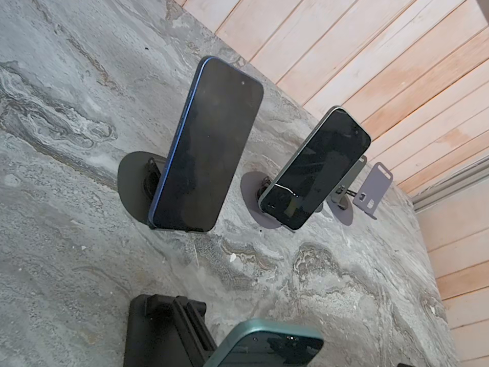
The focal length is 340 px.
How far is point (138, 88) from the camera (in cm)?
39.2
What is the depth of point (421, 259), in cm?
78.7
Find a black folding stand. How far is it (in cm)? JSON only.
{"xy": [169, 339], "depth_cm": 29.2}
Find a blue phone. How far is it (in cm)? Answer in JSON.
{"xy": [223, 102], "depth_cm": 28.9}
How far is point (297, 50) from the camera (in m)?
0.611
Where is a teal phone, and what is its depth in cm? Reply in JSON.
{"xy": [264, 352], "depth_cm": 19.3}
